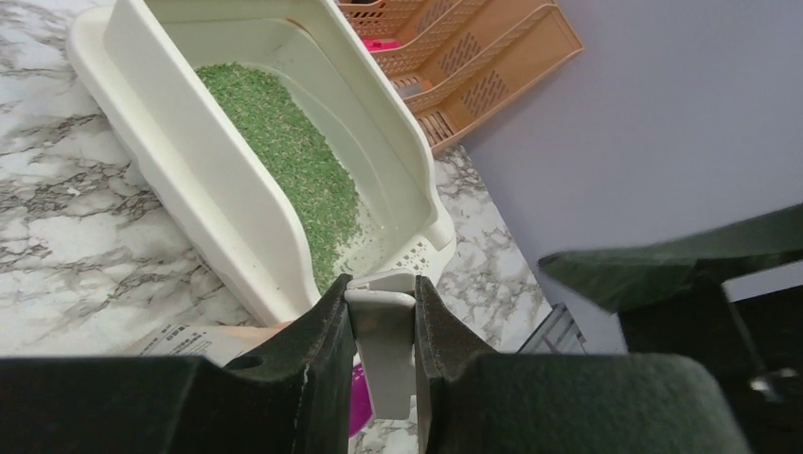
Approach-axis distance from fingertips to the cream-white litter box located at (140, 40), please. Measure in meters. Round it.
0.23 m.
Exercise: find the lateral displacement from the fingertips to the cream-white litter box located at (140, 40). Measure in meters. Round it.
0.19 m to the left.
